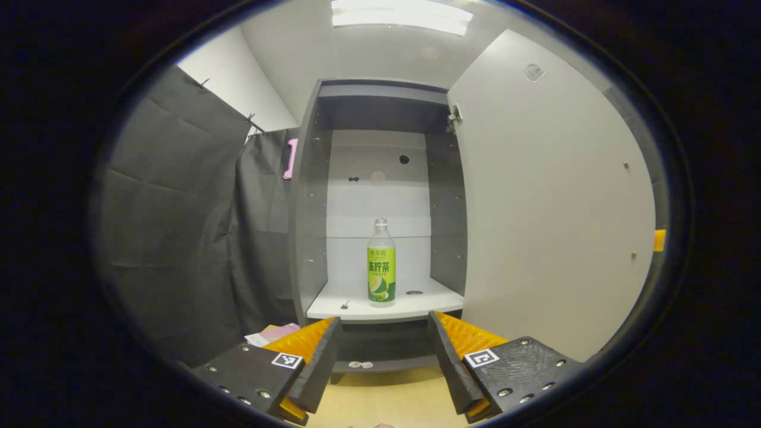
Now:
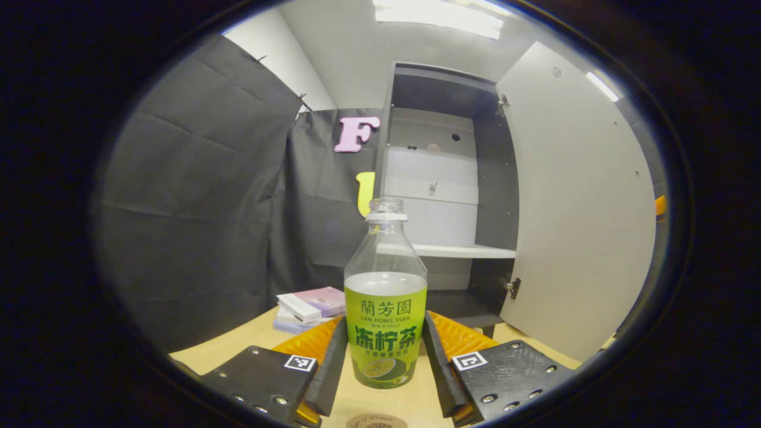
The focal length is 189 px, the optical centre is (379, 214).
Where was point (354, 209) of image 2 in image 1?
hidden
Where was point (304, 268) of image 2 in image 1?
[269, 302]
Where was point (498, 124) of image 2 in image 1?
[449, 144]
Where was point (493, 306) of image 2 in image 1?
hidden
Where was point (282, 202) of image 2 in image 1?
[238, 237]
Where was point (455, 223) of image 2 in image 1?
[406, 259]
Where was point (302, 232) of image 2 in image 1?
[261, 267]
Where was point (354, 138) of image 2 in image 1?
hidden
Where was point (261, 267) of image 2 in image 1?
[230, 303]
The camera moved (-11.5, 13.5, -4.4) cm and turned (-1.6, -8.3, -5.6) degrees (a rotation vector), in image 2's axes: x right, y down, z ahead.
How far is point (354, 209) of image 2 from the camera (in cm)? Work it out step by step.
In image 1: hidden, so can't triangulate
Depth by eye ≈ 103.9 cm
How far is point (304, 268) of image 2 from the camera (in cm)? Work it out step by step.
In image 1: (269, 302)
Lens distortion: too large to triangulate
Depth by eye ≈ 99.5 cm
